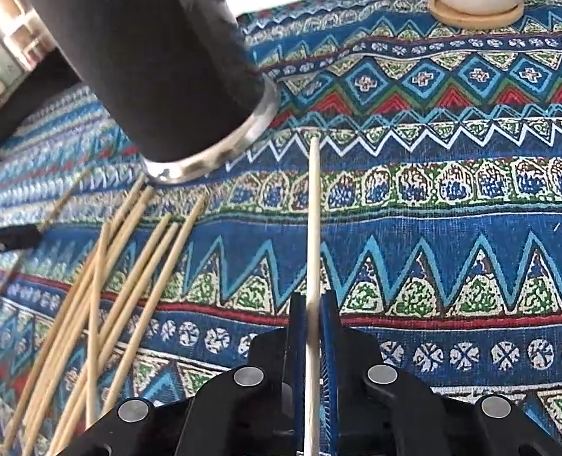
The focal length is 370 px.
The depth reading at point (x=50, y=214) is 292 mm.
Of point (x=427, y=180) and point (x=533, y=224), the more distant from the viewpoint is point (x=427, y=180).
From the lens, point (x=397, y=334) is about 129 mm away.
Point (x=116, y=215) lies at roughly 237 mm from the camera.
